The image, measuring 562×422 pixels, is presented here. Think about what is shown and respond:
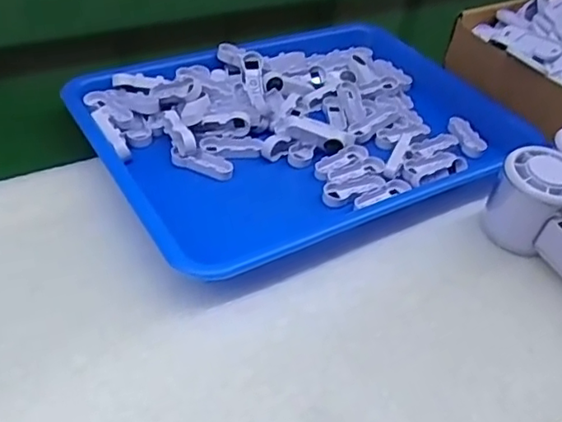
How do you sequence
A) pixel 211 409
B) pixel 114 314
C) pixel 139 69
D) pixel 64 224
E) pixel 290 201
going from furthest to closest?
pixel 139 69, pixel 290 201, pixel 64 224, pixel 114 314, pixel 211 409

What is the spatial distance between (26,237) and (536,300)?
0.343m

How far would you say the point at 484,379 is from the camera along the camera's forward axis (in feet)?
1.158

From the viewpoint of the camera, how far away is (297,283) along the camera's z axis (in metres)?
0.405

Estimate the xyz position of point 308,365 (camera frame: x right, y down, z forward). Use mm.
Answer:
(16, 88, 348)

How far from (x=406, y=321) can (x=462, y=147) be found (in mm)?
203

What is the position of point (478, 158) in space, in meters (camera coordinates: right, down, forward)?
(0.169, -0.045, 0.521)

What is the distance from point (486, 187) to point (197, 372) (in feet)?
0.819

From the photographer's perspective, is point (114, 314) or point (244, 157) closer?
point (114, 314)

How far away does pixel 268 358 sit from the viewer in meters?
0.348

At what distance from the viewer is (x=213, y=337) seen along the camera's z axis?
1.158ft

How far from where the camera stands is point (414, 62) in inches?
24.04

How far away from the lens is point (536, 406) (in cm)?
34.1

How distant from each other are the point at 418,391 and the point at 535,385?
0.228 feet

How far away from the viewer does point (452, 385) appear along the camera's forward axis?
0.348m

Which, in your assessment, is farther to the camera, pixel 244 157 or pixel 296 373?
pixel 244 157

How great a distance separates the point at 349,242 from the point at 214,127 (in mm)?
145

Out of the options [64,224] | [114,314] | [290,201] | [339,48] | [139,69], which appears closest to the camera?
[114,314]

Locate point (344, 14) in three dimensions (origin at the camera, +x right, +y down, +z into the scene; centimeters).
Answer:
(12.7, -39.2, 121.8)

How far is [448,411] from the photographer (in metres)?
0.334

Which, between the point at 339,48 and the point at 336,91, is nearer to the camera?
the point at 336,91

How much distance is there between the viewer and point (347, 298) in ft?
1.313

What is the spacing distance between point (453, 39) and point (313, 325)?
347 millimetres
